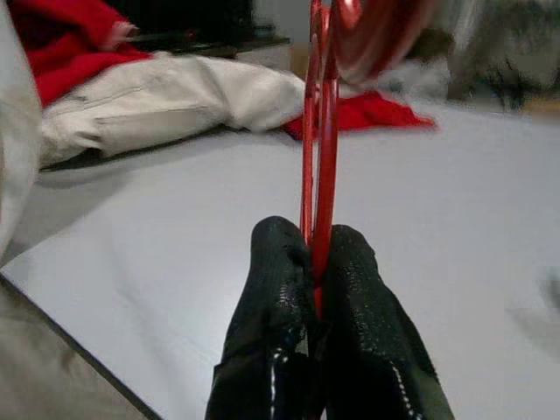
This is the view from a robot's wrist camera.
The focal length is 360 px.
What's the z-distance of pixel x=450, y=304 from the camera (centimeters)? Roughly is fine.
Roughly 23 cm.
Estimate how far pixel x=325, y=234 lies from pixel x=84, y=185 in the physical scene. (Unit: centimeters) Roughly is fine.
Roughly 34 cm.
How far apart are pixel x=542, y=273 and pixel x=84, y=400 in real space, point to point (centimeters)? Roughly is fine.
Roughly 31 cm.
